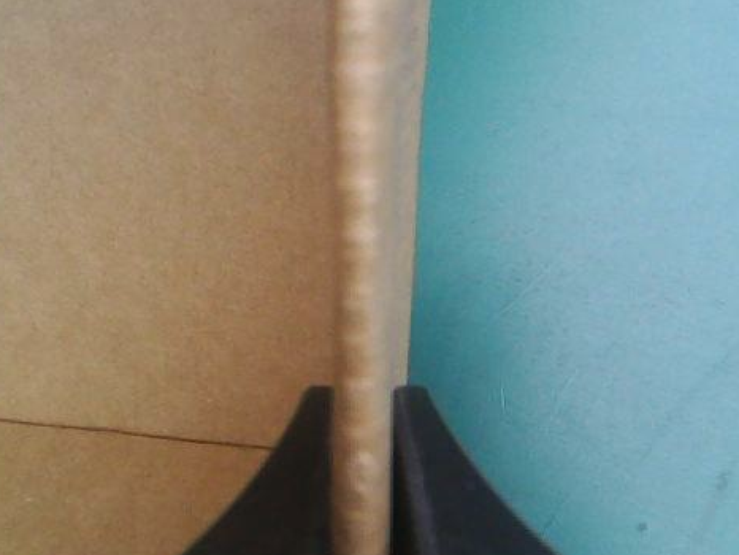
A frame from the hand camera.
the spot at pixel x=245, y=327 distance from lens	18.5cm
more distant of the box located at x=92, y=179 / the teal-green cover located at x=646, y=290	the teal-green cover
the spot at pixel x=612, y=487 depth	34.7cm
estimated depth of the spot at pixel x=213, y=73	16.6cm
